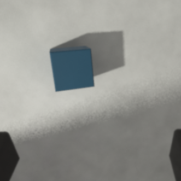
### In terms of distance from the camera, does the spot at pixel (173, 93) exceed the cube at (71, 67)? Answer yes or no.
yes

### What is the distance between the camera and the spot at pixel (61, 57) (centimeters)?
18.9 cm

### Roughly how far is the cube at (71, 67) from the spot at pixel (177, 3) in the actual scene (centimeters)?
14.9 cm

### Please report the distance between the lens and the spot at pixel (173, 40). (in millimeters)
240 mm

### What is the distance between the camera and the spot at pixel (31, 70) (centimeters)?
22.4 cm

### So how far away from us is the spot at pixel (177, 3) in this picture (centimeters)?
22.8 cm

